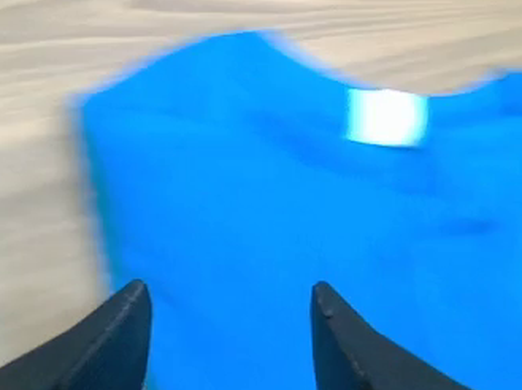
Horizontal move in the image needed to bring the t-shirt at (243, 187) to the white tag: right.
The vertical direction in the picture that takes the t-shirt at (243, 187) to the white tag is up.
